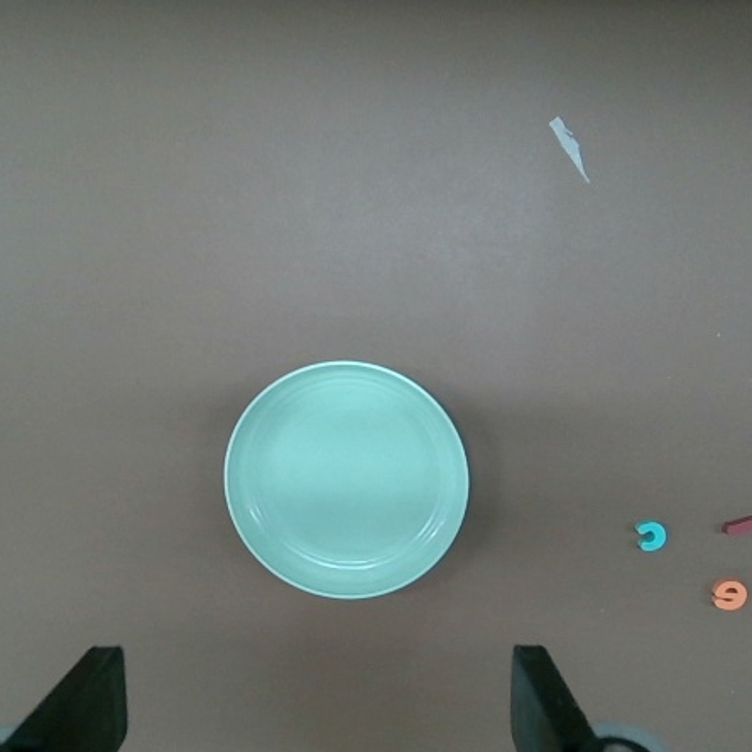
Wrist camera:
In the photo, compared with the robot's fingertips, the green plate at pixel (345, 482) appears higher.
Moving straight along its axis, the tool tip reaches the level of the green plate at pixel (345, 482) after 38 centimetres.
